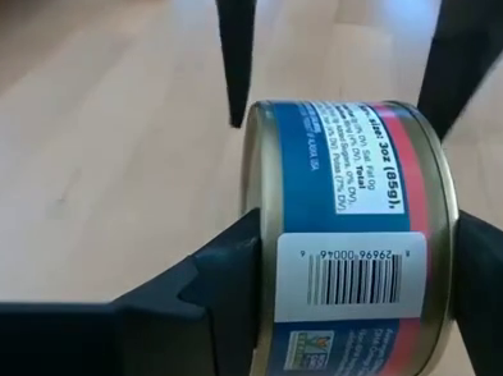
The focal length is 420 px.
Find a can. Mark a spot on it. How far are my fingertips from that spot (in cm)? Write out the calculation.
Where the fingertips would meet: at (349, 230), depth ≈ 11.0 cm
Can: at (348, 186), depth ≈ 9.5 cm
Forward = object depth - fingertip depth = 9.5 - 11.0 = -1.5 cm
Right of the fingertips ≈ -0.1 cm
Down from the fingertips ≈ -1.3 cm
Distance = √(forward² + right² + down²) = √((-1.5)² + (-0.1)² + (-1.3)²) = 2.0 cm
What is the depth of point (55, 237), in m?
0.179
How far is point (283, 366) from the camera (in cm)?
9.4
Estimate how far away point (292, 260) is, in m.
0.089
